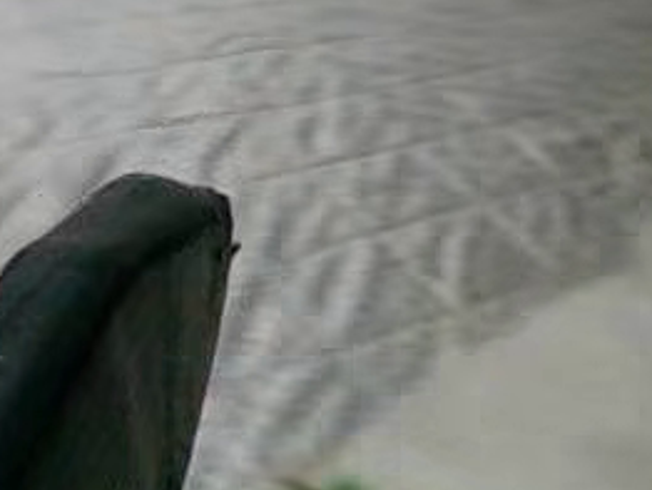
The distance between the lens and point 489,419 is 0.433 metres.
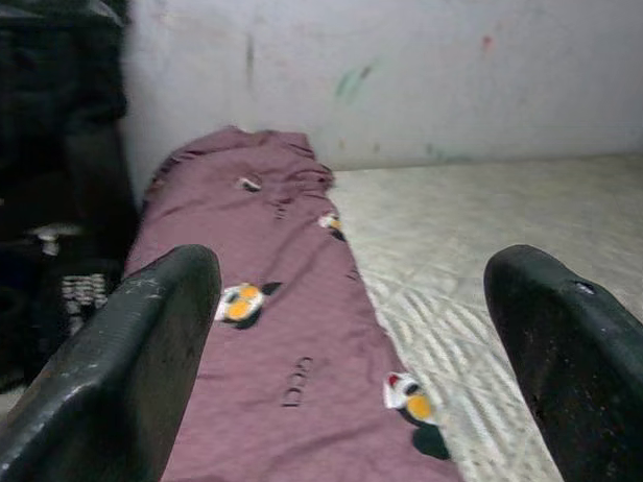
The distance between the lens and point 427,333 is 0.677 metres.
